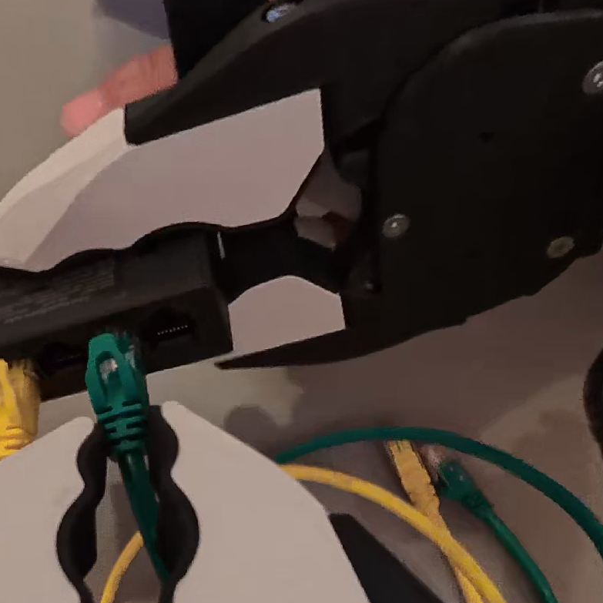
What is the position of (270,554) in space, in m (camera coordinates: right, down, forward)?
(-0.004, 0.035, 0.083)

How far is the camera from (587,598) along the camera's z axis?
0.30 m

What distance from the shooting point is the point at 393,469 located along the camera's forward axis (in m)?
0.31

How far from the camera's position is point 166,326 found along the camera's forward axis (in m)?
0.16

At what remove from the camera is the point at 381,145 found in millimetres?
150

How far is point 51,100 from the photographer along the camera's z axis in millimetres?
383

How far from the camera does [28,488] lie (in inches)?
3.47

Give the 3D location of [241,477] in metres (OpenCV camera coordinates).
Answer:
(-0.010, 0.029, 0.100)

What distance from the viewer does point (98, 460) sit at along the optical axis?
110mm

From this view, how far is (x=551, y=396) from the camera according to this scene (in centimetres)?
33.3

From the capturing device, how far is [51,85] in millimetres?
387
